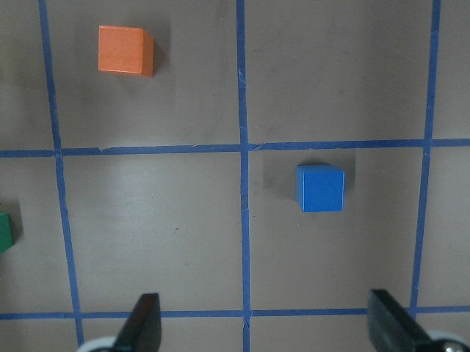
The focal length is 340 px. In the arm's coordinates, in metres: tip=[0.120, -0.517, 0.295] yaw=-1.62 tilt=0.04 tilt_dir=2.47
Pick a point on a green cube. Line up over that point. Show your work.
Green cube: pixel (5, 232)
Where the gripper would land: (251, 191)
Gap right in the picture ≈ -0.334 m
Gap up in the picture ≈ -0.051 m
Picture right, in the arm's axes = (cos(yaw), sin(yaw)) = (cos(-1.62), sin(-1.62)) = (-0.049, -0.999)
Picture up, in the arm's axes = (-sin(yaw), cos(yaw)) = (0.999, -0.049)
Move = gap right × picture right + gap up × picture up = -0.334 × (-0.049, -0.999) + (-0.051) × (0.999, -0.049) = (-0.035, 0.336) m
Goal = tip + move = (0.120, -0.517) + (-0.035, 0.336) = (0.085, -0.181) m
Length of the move = √((-0.035)² + 0.336²) = 0.338 m
Lined up before moving (within 0.02 m)? 0.338 ≥ 0.02, so no
